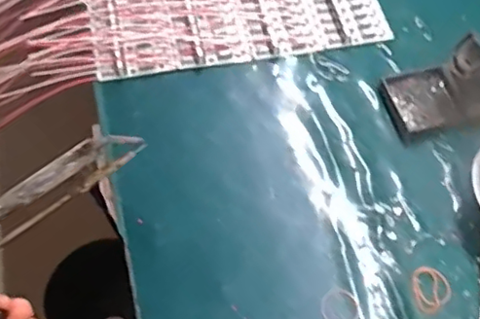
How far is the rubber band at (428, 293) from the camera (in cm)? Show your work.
Endpoints: (430, 266), (430, 314)
Actual size ≈ 3.9 cm
Size in the image = 314 - 266 = 48 px
Focal length ≈ 590 px
Distance = focal length * actual size / size in the image = 590 * 3.9 / 48 = 47.9 cm
